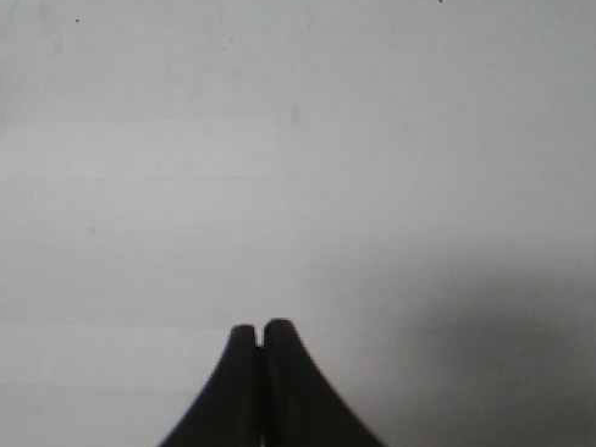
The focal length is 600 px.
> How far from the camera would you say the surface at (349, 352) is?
~11.4 inches
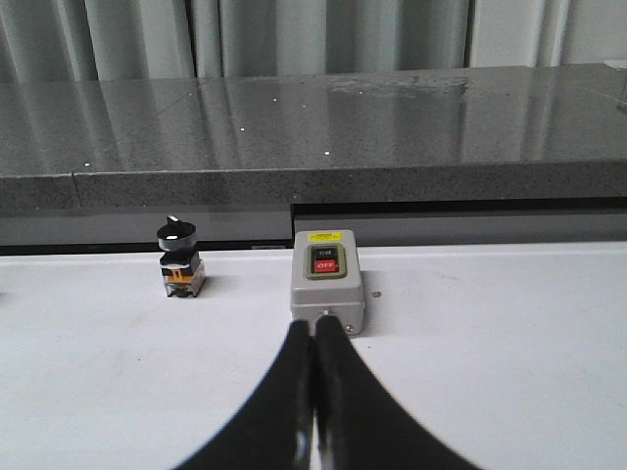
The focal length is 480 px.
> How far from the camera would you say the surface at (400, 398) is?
~13.4 inches
